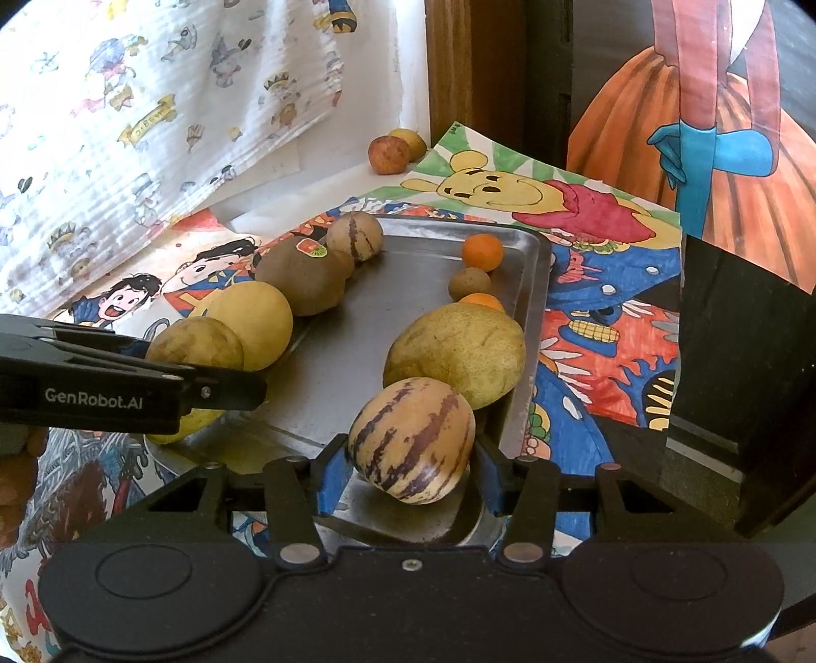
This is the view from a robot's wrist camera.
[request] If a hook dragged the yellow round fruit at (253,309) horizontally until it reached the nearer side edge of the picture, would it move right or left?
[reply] left
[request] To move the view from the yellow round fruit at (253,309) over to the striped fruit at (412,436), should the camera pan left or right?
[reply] right
